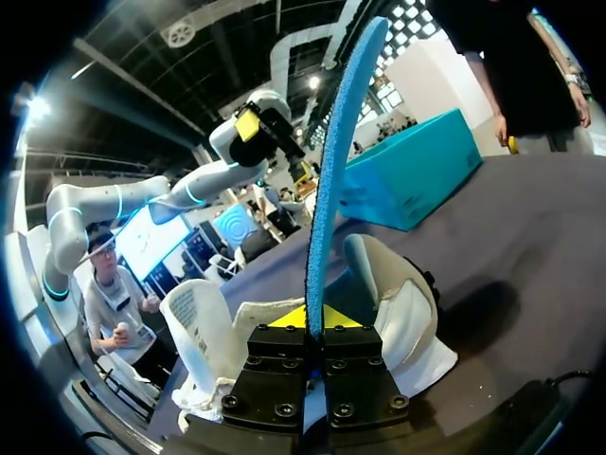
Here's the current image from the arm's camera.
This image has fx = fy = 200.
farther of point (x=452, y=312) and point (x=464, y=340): Point (x=452, y=312).
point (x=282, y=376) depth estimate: 61 mm.
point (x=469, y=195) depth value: 272 mm.
